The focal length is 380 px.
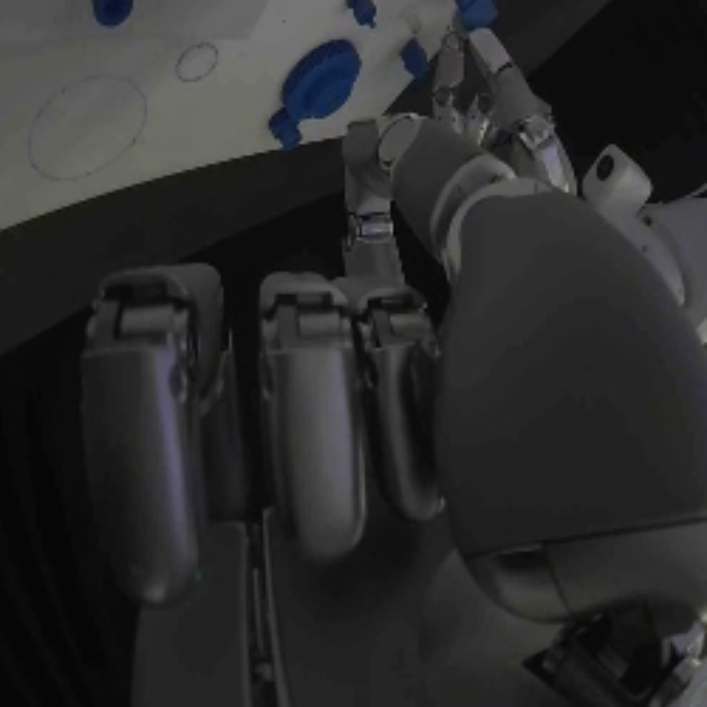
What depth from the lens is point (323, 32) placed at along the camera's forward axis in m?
0.21

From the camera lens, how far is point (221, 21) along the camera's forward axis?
14.2 centimetres

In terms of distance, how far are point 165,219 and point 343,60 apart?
18.1 cm

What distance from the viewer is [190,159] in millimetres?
244

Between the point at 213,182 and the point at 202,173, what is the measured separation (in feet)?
0.08

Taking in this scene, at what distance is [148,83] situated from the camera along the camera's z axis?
162mm

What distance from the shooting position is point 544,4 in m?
0.34

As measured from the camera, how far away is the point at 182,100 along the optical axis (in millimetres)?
189

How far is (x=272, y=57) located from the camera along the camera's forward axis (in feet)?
0.66

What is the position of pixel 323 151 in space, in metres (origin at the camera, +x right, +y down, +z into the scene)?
(-0.037, -0.170, 0.387)

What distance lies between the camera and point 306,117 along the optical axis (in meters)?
0.26

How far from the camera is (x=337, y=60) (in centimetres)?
22.6

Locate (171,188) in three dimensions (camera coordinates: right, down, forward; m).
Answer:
(-0.143, -0.091, 0.267)

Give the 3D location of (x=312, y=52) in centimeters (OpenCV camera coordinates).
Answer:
(-3.5, -15.4, 21.8)

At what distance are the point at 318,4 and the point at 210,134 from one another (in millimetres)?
101
